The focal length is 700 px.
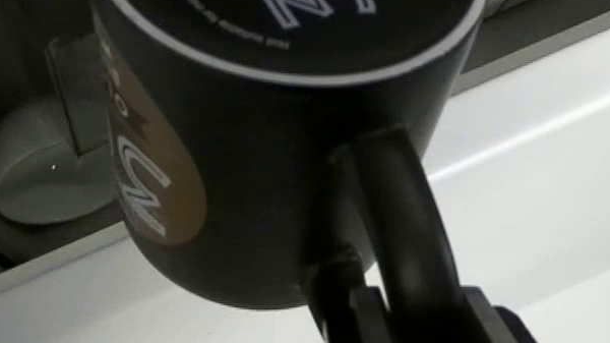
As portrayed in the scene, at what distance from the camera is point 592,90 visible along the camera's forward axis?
1.143 ft

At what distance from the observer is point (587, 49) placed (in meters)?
0.358

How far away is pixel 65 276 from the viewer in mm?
315

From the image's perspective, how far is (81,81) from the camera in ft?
1.135

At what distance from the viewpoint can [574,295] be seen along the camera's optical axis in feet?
2.911

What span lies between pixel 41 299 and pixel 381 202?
0.223 m

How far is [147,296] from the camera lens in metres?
0.310

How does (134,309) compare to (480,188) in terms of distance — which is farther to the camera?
(480,188)

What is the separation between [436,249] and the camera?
140 mm

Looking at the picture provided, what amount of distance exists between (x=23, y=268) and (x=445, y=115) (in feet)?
0.719

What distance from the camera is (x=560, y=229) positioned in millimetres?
544

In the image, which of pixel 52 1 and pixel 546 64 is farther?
pixel 546 64

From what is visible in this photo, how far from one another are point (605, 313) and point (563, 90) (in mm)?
624

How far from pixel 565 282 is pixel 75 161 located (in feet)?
2.024

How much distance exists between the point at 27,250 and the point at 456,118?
314 mm

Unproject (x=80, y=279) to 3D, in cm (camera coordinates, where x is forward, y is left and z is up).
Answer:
(31.4, 10.4, -5.0)

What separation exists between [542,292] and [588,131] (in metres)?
0.501

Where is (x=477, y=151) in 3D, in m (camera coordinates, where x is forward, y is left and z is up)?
(0.336, -0.081, 0.009)

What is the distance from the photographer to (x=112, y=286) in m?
0.312

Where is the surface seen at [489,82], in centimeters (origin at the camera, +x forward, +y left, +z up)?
(35.3, -9.1, 4.3)
